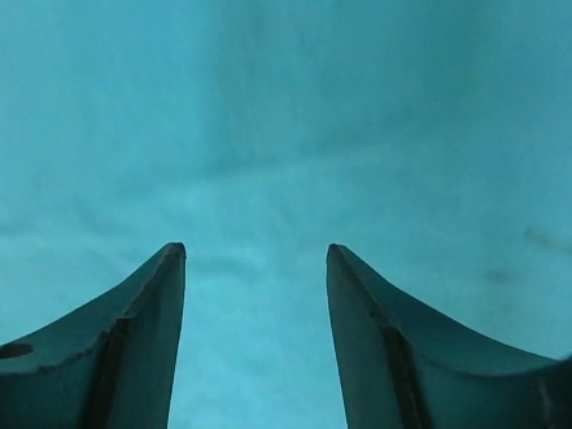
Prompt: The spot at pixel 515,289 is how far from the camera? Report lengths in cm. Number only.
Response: 22.8

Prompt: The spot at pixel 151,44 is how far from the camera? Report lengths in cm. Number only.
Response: 22.0

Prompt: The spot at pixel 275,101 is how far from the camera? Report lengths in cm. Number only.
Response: 21.9

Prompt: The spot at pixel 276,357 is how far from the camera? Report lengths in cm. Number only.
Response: 26.1

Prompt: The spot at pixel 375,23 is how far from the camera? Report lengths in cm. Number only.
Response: 20.2

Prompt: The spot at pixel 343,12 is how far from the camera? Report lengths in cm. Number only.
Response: 20.2

